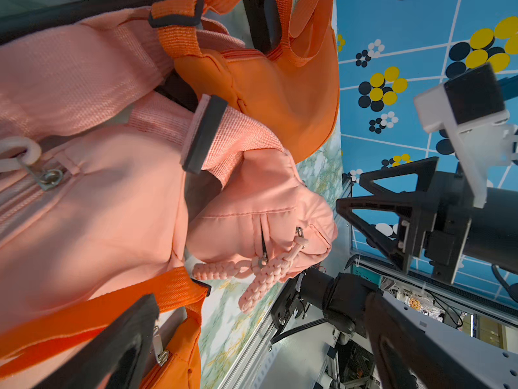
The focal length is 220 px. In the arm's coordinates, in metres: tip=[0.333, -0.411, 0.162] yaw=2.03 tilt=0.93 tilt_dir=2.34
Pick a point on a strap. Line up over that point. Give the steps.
Strap: pixel (36, 341)
Where the gripper would land: (153, 243)
Offset right in the image ≈ -0.062 m
Offset up in the image ≈ -0.028 m
Image right, in the arm's axes = (cos(yaw), sin(yaw)) = (cos(2.03), sin(2.03)) = (-0.443, 0.896)
Image up, in the arm's axes = (-sin(yaw), cos(yaw)) = (-0.896, -0.443)
Move = offset right × image right + offset up × image up = -0.062 × (-0.443, 0.896) + (-0.028) × (-0.896, -0.443) = (0.053, -0.043) m
Goal = tip + move = (0.333, -0.411) + (0.053, -0.043) = (0.386, -0.454) m
Length of the move = √(0.053² + (-0.043)²) = 0.068 m
Lined up to begin with (within 0.02 m)? 0.068 ≥ 0.02, so no
